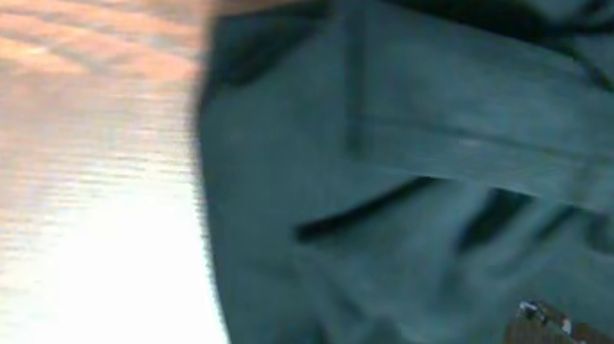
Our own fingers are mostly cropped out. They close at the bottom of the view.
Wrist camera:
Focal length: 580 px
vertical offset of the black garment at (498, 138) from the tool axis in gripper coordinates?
Down by 0.050 metres.

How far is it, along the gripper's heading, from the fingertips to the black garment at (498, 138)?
0.170 metres.

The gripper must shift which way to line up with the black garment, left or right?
Right.

